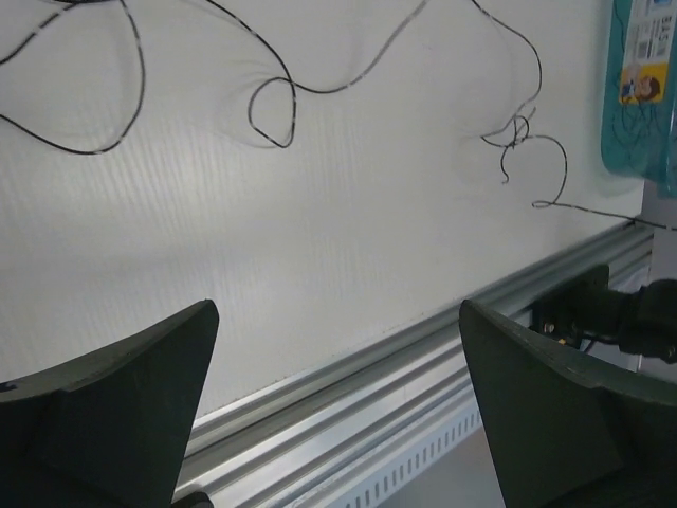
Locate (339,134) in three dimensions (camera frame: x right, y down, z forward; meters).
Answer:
(0.009, -0.091, 0.287)

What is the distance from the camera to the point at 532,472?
0.297 ft

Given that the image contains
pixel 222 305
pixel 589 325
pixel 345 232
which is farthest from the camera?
pixel 589 325

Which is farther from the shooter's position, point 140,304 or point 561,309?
point 561,309

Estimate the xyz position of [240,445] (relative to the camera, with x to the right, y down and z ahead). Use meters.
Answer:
(-0.060, 0.127, 0.291)

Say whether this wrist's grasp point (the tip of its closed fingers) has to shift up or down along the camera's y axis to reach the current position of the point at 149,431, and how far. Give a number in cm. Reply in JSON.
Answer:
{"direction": "down", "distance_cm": 2.2}

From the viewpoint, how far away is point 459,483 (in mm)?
475

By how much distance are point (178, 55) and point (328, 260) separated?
0.159 metres

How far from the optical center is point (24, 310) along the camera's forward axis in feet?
0.667

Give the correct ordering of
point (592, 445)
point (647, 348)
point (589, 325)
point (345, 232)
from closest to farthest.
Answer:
point (592, 445) < point (345, 232) < point (647, 348) < point (589, 325)

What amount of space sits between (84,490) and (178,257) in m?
0.176

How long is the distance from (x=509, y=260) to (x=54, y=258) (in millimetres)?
408

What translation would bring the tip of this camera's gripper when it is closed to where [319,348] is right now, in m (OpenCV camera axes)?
(-0.004, 0.047, 0.165)

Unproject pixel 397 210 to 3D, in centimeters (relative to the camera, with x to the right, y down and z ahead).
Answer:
(5.7, -4.4, 33.1)

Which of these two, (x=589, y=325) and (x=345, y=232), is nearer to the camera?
(x=345, y=232)

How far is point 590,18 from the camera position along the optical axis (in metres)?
0.430

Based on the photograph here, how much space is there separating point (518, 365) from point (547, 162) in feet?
1.370

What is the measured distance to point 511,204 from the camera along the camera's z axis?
420 mm

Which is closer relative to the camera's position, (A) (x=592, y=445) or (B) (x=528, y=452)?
(A) (x=592, y=445)

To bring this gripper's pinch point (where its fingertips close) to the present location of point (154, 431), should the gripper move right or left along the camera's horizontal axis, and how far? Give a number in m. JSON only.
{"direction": "left", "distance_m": 0.040}

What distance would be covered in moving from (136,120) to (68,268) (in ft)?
0.275

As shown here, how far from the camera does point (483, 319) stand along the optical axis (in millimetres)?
123

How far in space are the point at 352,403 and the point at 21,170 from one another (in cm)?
27.6

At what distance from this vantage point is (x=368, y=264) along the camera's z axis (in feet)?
1.068

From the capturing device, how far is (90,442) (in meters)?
0.076

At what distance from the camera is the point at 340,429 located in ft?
1.129

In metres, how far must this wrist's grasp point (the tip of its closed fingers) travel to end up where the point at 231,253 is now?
0.126
